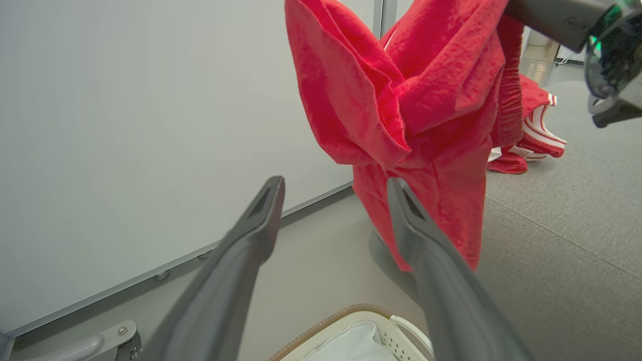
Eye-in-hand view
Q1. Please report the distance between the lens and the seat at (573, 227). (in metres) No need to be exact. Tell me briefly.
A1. Along the camera's viewing axis, the seat at (573, 227) is 0.33 metres out.

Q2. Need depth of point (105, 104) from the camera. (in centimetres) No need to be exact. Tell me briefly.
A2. The distance from the camera to point (105, 104) is 43 centimetres.

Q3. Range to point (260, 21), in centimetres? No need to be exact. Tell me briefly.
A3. Relative to the camera, point (260, 21) sits at a depth of 51 centimetres.

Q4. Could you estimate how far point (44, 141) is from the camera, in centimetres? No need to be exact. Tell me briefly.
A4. The camera sees point (44, 141) at a depth of 40 centimetres.

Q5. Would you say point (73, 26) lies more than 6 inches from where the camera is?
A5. Yes.

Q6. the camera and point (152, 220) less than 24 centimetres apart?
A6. No.

